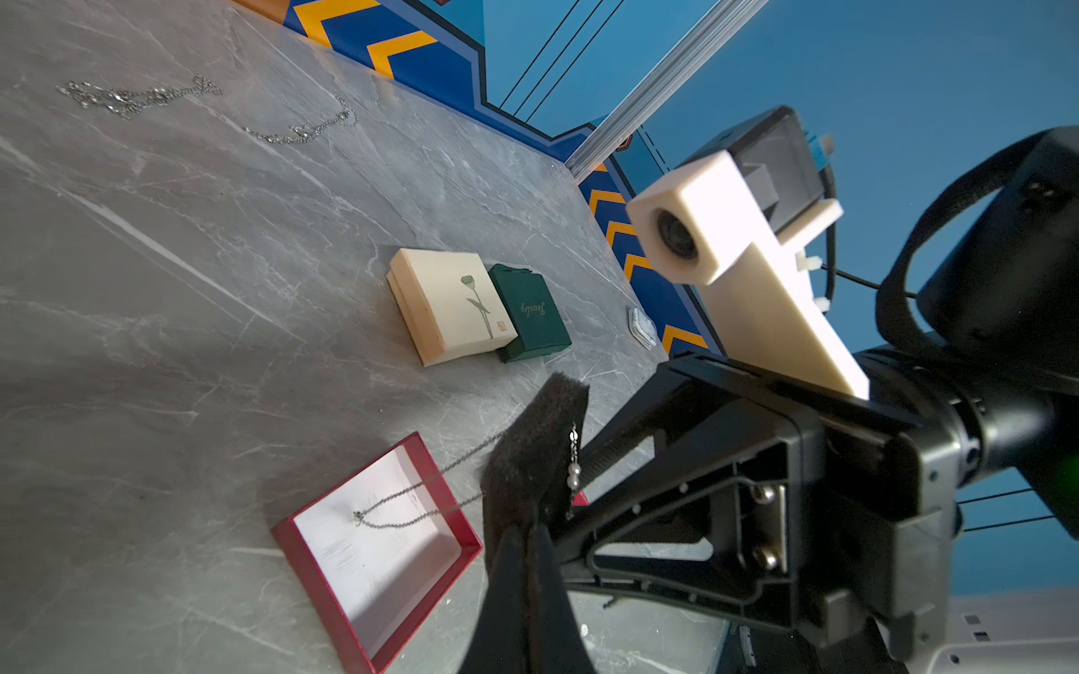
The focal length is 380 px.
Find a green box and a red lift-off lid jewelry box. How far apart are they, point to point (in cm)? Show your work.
Green box: at (532, 315), depth ≈ 38.4 cm
Red lift-off lid jewelry box: at (315, 577), depth ≈ 18.1 cm
Gap in the image plane ≈ 16.4 cm
Depth gap = 38.4 - 18.1 = 20.3 cm
Total distance = √(gap in the image plane² + depth gap²) = √(16.4² + 20.3²) = 26.1 cm
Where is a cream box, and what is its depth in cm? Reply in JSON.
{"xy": [461, 304], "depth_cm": 31.6}
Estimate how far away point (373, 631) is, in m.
0.21
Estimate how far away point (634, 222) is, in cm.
13.5
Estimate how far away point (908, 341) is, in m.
0.14
